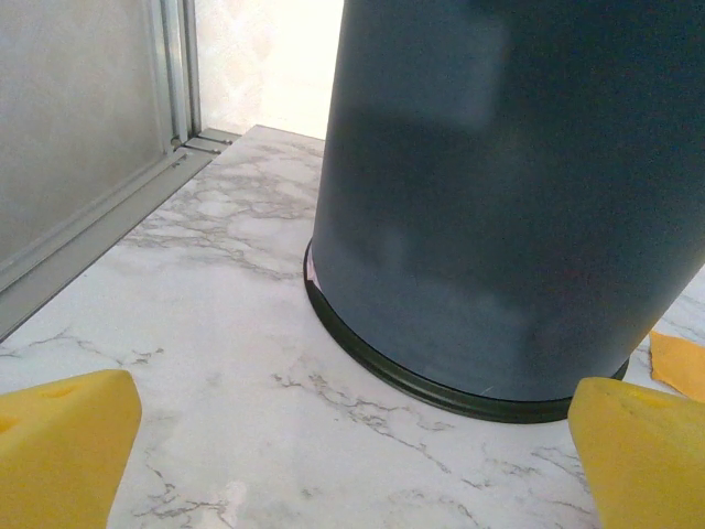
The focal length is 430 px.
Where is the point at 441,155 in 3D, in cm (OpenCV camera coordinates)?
(3.5, -4.2, 16.8)

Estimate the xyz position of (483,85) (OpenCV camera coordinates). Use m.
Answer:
(0.044, -0.059, 0.143)

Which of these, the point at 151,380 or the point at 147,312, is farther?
the point at 147,312

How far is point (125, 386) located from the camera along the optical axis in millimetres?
87

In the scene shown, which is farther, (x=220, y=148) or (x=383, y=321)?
(x=220, y=148)

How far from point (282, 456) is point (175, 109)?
41.6 cm

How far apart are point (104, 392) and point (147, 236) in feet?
0.841

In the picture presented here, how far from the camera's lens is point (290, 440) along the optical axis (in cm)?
20.6

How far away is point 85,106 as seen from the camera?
1.152ft

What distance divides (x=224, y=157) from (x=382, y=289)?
28.1 centimetres

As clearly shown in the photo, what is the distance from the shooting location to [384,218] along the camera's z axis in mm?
200

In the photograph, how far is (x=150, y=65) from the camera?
42.4cm

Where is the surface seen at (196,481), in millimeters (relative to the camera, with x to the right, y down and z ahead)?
(-67, 94, 185)

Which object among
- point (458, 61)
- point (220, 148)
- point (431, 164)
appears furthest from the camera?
point (220, 148)

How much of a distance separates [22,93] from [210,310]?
0.671 feet

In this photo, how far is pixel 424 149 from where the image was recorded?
6.78 inches

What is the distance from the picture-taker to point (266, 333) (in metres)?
0.256

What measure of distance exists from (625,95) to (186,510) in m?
0.220

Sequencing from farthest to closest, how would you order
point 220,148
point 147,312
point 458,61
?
point 220,148, point 147,312, point 458,61

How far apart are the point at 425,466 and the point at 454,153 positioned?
5.71 inches

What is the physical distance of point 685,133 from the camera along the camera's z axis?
13.4cm

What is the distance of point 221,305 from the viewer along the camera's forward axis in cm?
26.9
